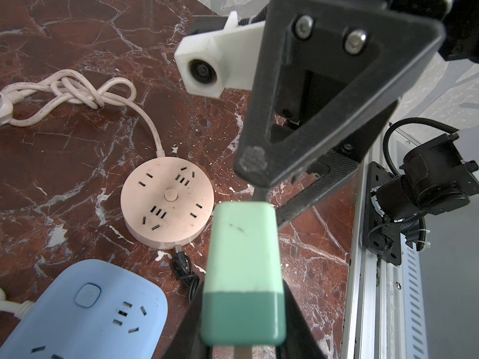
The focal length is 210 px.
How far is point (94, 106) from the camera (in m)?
0.27
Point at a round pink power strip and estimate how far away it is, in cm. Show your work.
Position in the image: (168, 194)
Edge pixels: (155, 158), (180, 245)
Apparent size = sqrt((180 - 155)^2 + (245 - 158)^2) = 91 px
Actual size: about 10.2 cm
Depth = focal length * actual size / apparent size = 210 * 10.2 / 91 = 23.5 cm
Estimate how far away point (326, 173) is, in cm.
13.7
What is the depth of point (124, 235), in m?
0.23
